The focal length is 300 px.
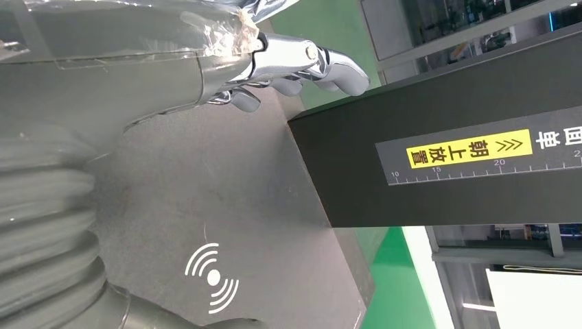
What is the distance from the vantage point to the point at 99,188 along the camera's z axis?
0.557 ft

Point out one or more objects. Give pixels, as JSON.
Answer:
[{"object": "machine column", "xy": [439, 164]}]
